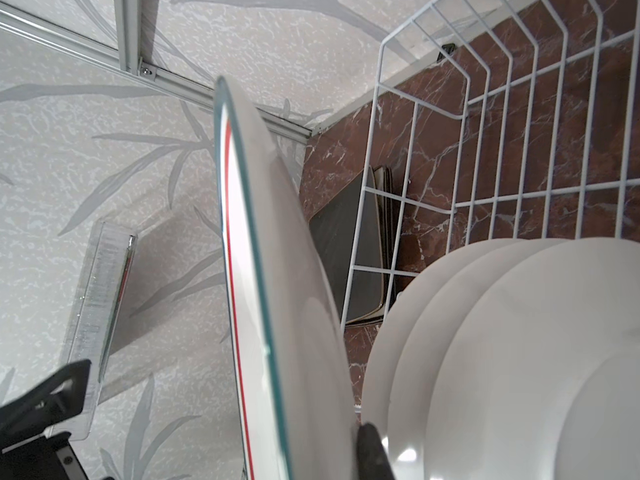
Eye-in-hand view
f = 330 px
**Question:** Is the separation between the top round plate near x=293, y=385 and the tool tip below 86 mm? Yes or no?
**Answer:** yes

